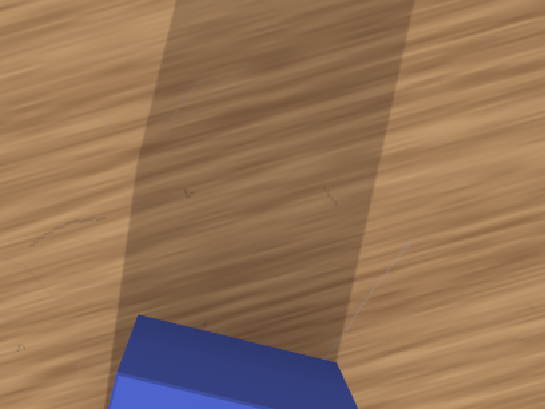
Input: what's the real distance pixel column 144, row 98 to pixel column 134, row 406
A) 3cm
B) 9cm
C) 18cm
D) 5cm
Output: B)
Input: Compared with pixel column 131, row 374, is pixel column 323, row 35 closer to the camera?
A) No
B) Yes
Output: A)
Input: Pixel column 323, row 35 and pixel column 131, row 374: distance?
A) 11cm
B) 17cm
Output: A)
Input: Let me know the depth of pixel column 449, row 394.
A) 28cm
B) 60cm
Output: A)
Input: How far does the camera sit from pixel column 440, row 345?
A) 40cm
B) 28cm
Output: B)
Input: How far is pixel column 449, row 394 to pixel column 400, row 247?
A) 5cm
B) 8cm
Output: A)
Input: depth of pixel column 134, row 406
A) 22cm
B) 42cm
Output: A)
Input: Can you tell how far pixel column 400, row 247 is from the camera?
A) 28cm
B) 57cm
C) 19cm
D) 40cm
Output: A)
